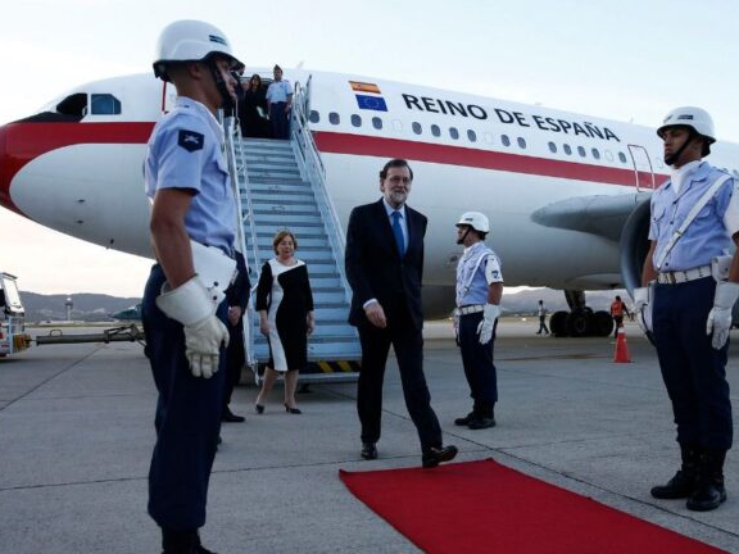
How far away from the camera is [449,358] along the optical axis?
36.1 feet

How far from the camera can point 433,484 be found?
11.1 feet

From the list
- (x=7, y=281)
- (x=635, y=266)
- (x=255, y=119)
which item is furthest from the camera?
(x=7, y=281)

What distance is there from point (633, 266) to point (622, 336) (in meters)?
1.33

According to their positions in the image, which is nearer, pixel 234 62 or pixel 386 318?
pixel 234 62

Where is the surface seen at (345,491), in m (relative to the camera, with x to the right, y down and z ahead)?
(-0.11, 0.97, 3.28)

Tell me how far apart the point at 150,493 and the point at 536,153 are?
9957mm

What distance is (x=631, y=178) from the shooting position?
12.3m

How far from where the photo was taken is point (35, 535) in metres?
2.74

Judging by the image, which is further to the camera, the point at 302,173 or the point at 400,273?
the point at 302,173

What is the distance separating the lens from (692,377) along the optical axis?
3.22 m

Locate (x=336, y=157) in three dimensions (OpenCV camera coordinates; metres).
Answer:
(-0.42, -1.56, 9.41)

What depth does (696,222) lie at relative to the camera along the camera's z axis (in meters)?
3.25

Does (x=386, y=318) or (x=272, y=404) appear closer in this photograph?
(x=386, y=318)

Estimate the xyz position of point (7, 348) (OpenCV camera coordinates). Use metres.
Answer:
(-5.87, 1.16, 12.02)

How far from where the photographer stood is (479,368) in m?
5.03

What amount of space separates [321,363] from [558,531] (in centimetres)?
381

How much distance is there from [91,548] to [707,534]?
2.21 metres

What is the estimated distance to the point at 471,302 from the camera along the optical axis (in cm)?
538

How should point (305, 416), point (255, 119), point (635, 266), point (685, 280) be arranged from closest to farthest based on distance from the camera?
point (685, 280) < point (305, 416) < point (635, 266) < point (255, 119)

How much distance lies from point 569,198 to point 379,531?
9467 mm

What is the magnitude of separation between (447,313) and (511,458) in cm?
912

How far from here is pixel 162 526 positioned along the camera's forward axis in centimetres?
201
